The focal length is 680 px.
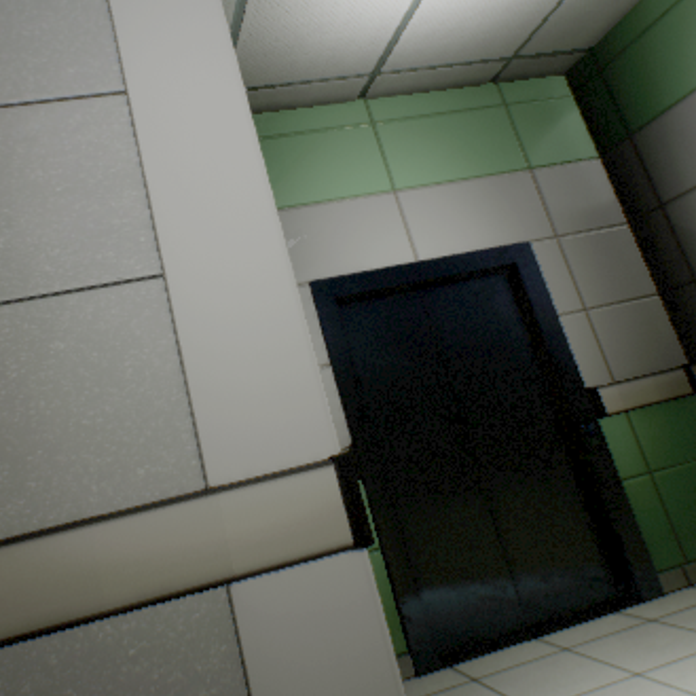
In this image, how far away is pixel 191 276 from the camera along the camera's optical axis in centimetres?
148

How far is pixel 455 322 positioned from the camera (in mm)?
4436

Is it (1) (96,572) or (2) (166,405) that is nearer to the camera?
(1) (96,572)

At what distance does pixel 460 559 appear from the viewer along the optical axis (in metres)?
4.13

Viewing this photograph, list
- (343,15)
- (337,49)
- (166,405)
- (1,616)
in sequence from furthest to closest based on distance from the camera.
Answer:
(337,49)
(343,15)
(166,405)
(1,616)

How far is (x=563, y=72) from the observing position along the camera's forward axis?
16.3 ft

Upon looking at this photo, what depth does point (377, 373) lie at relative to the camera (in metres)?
4.20

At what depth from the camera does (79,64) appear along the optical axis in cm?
152

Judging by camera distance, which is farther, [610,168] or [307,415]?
[610,168]

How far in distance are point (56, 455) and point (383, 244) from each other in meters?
3.16

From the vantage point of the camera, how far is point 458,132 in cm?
462

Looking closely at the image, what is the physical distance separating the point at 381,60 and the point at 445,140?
2.56 feet

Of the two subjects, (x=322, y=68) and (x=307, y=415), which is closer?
(x=307, y=415)

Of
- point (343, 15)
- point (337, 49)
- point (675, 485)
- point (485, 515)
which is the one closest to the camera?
point (343, 15)

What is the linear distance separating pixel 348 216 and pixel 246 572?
10.3 ft

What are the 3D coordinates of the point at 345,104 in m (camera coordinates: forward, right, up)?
(4.40, -0.03, 1.65)

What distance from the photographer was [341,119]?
4.37m

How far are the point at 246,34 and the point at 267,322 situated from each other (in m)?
2.44

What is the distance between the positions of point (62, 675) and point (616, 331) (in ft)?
13.3

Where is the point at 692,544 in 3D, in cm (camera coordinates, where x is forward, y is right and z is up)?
(447, 190, -106)

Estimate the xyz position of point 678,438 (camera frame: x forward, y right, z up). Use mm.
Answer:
(4594, 1924, -488)

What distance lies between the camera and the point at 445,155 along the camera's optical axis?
4.55 meters

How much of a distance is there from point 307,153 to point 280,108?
0.35 metres
